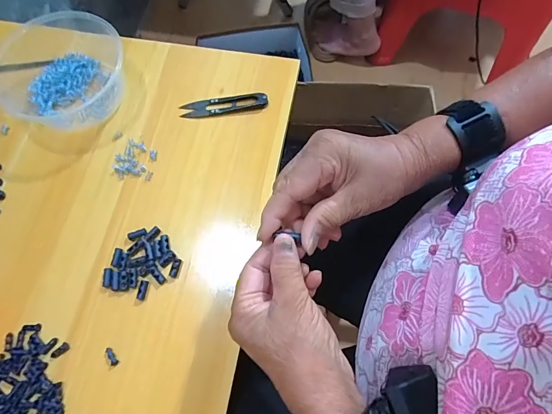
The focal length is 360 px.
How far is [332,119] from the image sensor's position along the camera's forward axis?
2.824ft

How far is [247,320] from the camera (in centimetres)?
26.1

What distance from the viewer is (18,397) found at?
326 mm

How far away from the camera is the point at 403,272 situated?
300 millimetres

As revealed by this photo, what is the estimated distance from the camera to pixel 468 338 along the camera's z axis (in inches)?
7.90

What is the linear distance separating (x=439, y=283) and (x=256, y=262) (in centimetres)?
13.3

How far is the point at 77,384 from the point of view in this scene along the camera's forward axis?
1.087 feet

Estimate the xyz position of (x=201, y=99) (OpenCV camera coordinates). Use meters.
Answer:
(-0.089, -0.128, 0.434)

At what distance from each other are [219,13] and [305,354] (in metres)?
1.321

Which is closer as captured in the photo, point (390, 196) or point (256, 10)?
point (390, 196)

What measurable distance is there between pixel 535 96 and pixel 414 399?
0.760 ft

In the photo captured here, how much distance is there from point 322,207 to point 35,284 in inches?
11.85

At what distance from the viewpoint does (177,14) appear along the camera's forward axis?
1.219 meters

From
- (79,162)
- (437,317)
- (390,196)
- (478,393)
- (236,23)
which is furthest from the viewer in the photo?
(236,23)

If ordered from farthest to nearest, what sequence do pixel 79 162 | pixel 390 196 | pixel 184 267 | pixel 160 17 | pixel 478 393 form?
pixel 160 17, pixel 79 162, pixel 184 267, pixel 390 196, pixel 478 393

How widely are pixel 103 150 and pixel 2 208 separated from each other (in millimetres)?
121

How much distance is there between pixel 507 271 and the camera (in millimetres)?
196

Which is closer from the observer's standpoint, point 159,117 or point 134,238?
point 134,238

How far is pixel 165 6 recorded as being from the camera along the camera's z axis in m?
1.190

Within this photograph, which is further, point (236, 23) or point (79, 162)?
point (236, 23)

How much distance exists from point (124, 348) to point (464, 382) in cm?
28.8

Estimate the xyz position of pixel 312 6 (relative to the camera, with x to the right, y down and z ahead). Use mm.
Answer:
(113, -614, 1116)

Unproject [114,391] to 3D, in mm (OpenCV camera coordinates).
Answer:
(-147, 168, 331)
